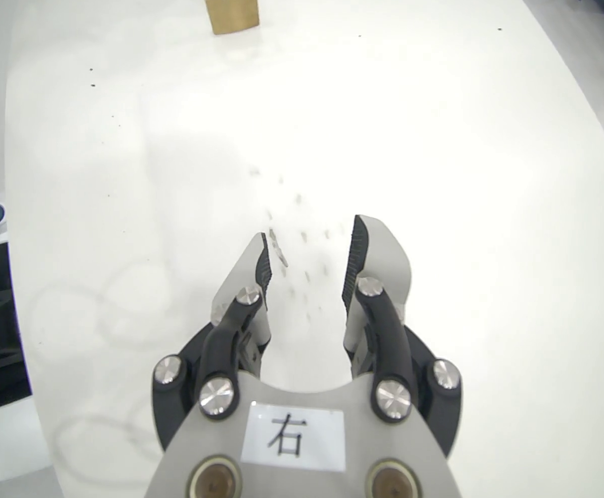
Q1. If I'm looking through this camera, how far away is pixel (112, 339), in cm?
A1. roughly 16.5 cm

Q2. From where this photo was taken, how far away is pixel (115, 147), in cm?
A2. roughly 18.4 cm

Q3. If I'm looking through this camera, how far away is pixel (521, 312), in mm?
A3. roughly 187 mm

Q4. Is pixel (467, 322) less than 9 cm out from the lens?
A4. no

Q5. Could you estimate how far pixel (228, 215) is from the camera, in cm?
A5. roughly 18.1 cm

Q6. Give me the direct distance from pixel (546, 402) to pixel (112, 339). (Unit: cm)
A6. roughly 33.6 cm

